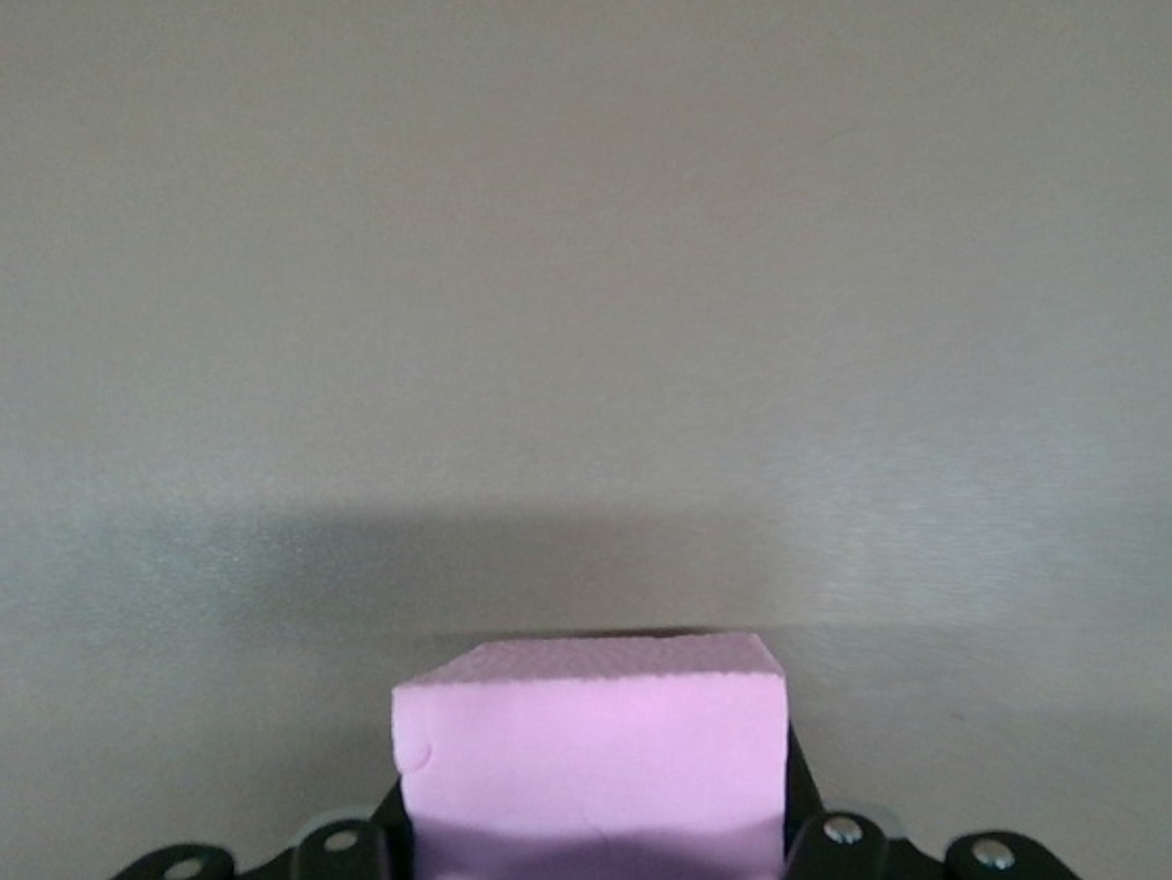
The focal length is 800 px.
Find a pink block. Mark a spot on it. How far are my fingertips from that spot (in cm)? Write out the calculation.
Where the fingertips would meet: at (614, 750), depth: about 16.4 cm
Pink block: at (591, 781), depth: about 12.7 cm
Forward = object depth - fingertip depth = 12.7 - 16.4 = -3.7 cm
Right of the fingertips: about -0.1 cm
Down from the fingertips: about -0.9 cm
Distance = sqrt(forward^2 + right^2 + down^2) = sqrt((-3.7)^2 + (-0.1)^2 + (-0.9)^2) = 3.8 cm
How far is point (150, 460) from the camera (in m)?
0.21
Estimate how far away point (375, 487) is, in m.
0.21
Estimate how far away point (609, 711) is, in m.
0.13
